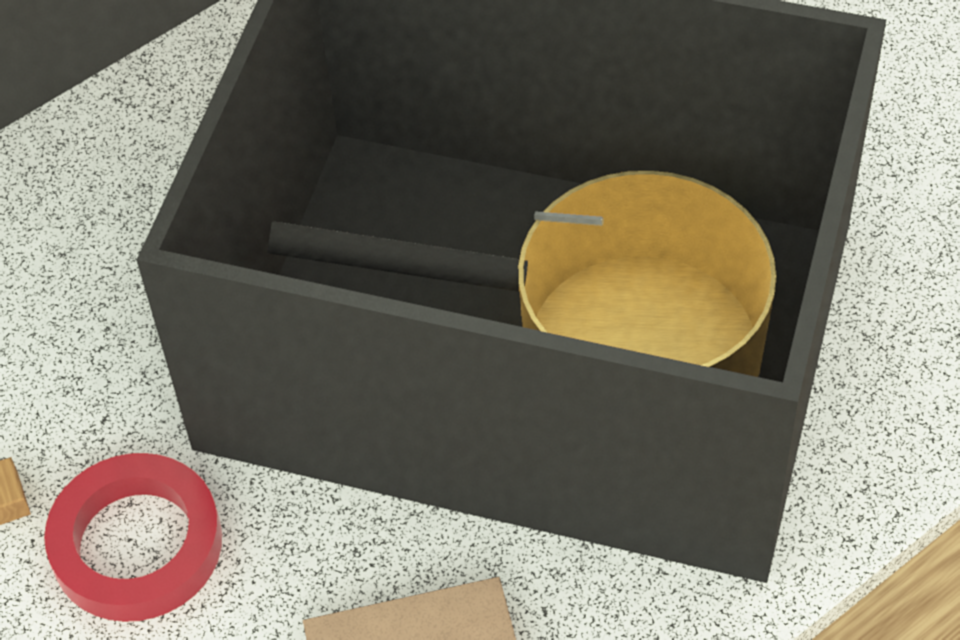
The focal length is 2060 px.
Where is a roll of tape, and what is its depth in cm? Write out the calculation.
Location: (154, 585)
Edge pixels: (50, 565), (216, 509)
Size in the image = √((216 − 50)² + (565 − 509)²) = 175 px
Real size ≈ 11.3 cm
Depth = focal length × real size / size in the image = 2060 × 11.3 / 175 = 133.0 cm
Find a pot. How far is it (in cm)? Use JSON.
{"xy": [612, 276], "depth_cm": 147.3}
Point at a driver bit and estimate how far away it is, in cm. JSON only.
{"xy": [569, 218], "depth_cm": 137.9}
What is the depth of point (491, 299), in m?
1.471
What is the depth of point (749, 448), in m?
1.210
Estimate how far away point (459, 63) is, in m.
1.455
